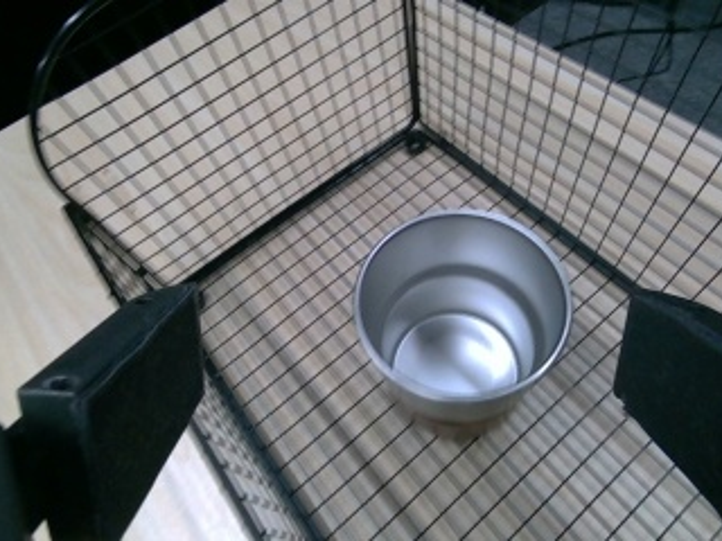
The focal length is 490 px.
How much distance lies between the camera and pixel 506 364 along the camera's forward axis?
0.249 m

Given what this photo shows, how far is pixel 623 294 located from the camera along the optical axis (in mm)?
263

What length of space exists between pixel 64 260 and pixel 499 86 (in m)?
0.329

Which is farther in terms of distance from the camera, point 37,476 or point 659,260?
point 659,260

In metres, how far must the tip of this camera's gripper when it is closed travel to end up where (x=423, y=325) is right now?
0.159

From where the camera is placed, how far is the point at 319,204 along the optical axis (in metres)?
0.324

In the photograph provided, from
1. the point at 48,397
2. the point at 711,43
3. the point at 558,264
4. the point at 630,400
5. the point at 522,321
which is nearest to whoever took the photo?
the point at 48,397

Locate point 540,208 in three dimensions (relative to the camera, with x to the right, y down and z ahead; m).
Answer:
(0.108, -0.037, 0.294)

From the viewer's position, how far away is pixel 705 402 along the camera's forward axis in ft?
0.235

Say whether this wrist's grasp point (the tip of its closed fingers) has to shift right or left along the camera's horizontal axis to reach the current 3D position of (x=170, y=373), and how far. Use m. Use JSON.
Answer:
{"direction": "left", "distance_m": 0.039}

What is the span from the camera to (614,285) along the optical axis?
0.875 feet

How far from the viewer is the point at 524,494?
22.4 centimetres

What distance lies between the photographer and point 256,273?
304mm

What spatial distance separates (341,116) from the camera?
361 mm

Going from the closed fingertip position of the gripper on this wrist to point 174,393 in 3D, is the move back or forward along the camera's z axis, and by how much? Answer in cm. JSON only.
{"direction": "back", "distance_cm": 3.2}

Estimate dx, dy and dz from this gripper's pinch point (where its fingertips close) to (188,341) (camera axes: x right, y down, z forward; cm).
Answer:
(-3.9, 0.6, -2.7)

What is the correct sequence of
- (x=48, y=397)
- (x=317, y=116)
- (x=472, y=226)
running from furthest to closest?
(x=317, y=116) → (x=472, y=226) → (x=48, y=397)

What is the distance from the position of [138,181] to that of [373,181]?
6.90 inches

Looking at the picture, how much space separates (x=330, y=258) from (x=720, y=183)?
0.234 metres

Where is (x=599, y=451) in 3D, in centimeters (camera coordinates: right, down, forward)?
(11.1, 8.5, 22.8)

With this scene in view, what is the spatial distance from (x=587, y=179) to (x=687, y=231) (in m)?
0.062

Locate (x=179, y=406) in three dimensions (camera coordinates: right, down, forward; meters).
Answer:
(-0.031, 0.023, 0.083)

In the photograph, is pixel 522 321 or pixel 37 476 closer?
pixel 37 476

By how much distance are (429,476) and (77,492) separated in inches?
7.90

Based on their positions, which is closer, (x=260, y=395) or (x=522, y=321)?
(x=522, y=321)

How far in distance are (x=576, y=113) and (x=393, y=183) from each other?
13.1cm

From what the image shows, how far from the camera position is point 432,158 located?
0.329 m
